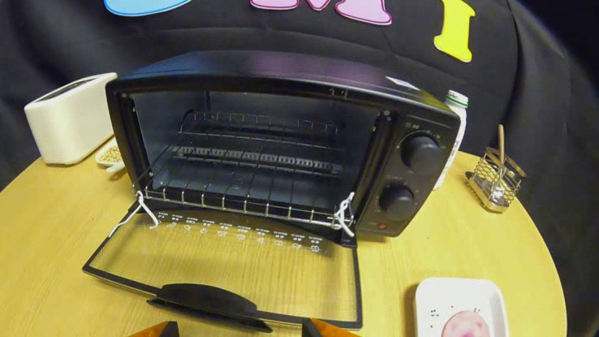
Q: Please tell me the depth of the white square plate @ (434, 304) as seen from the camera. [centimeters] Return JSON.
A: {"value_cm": 24.0}
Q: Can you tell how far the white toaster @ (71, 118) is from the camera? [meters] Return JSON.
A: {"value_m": 0.337}
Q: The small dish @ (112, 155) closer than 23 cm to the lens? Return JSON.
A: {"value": false}
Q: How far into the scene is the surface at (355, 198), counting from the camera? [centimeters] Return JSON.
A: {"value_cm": 27.8}
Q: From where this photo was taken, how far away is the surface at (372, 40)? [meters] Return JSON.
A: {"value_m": 0.625}
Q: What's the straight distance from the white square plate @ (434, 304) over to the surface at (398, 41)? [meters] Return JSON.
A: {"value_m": 0.711}
